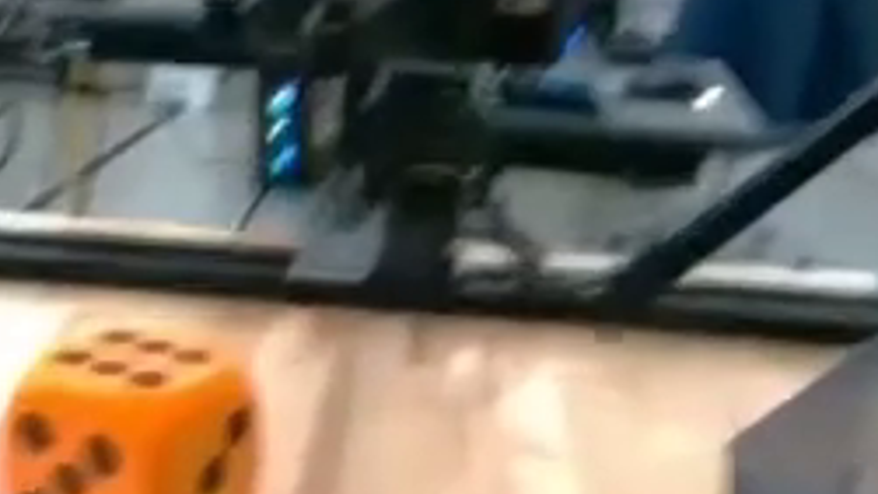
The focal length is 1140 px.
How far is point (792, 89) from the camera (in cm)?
343.8
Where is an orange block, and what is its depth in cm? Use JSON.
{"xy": [127, 450], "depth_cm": 42.1}
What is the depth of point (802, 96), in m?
3.442
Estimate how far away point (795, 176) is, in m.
0.706
